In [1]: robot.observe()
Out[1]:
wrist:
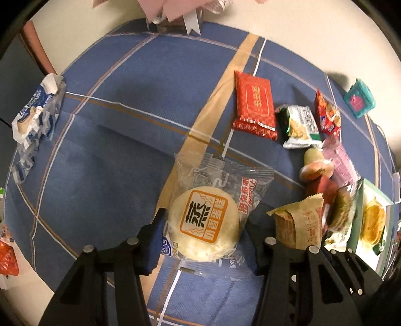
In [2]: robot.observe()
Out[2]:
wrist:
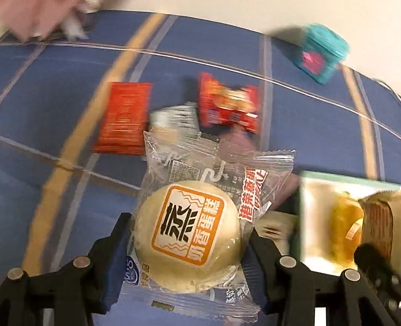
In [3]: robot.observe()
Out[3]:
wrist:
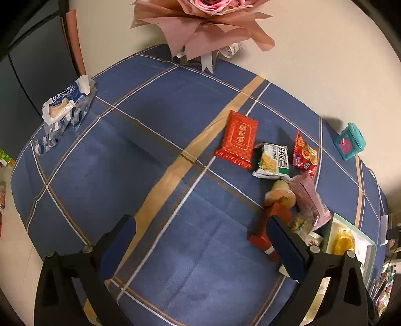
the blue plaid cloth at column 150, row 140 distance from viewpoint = 24.1 cm
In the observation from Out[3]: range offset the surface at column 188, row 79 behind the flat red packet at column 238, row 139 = 7.5 cm
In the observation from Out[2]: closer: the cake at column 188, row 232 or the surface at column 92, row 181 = the cake at column 188, row 232
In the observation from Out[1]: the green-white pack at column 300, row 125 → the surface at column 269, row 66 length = 15.4 cm
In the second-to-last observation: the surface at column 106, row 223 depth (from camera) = 22.5 cm
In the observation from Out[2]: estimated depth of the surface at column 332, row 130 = 32.2 cm
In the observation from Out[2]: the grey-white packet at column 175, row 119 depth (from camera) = 26.4 cm
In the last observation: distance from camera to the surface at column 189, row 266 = 17.1 cm
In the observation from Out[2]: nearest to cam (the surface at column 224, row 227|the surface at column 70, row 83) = the surface at column 224, row 227
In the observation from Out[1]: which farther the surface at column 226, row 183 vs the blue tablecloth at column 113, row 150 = the blue tablecloth at column 113, row 150
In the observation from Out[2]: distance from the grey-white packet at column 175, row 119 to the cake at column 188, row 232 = 19.1 cm
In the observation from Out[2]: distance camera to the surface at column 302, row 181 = 24.4 cm
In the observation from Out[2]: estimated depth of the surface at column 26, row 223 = 20.5 cm
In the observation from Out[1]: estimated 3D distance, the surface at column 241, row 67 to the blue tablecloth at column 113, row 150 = 23.9 cm
